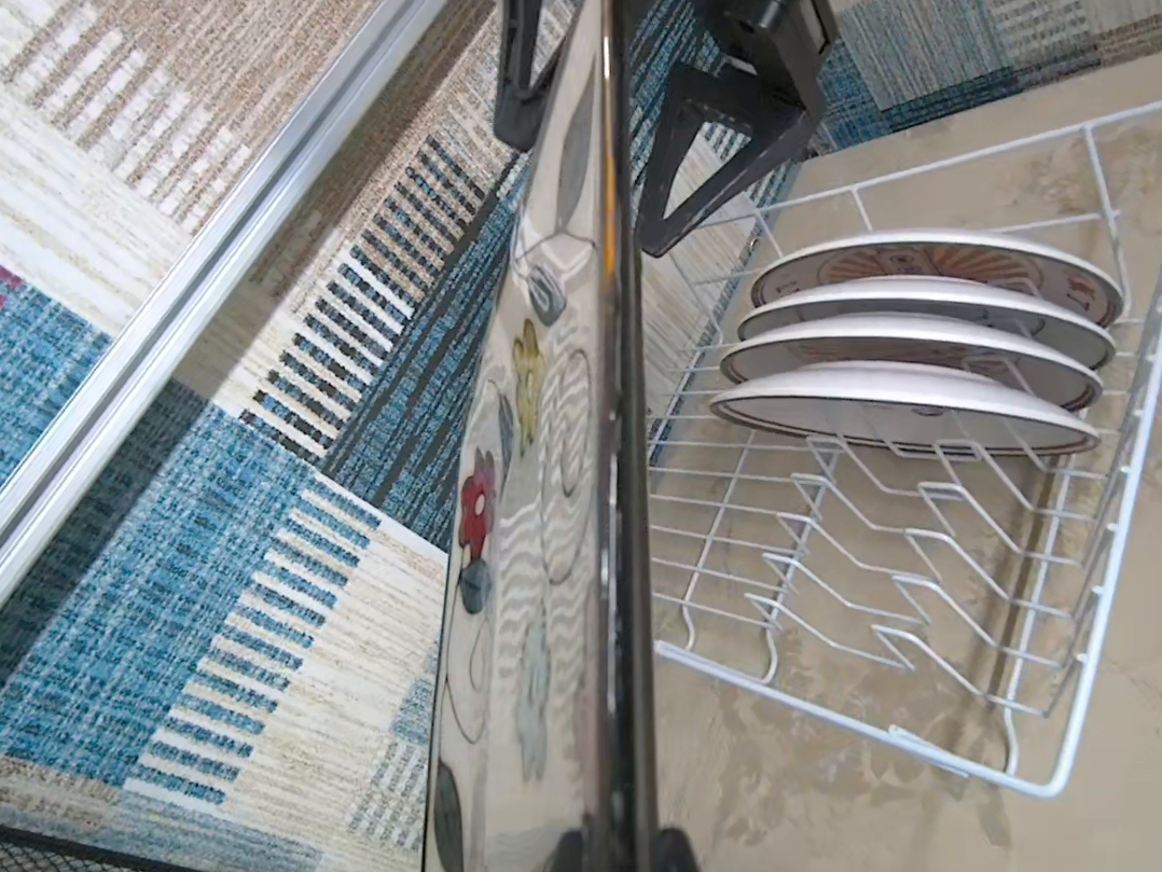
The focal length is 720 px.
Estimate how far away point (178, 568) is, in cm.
45.5
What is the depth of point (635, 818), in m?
0.072
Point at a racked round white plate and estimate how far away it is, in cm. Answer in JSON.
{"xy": [960, 253], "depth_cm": 35.4}
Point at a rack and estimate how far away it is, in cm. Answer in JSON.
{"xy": [888, 586], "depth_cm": 46.3}
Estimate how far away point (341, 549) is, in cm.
52.1
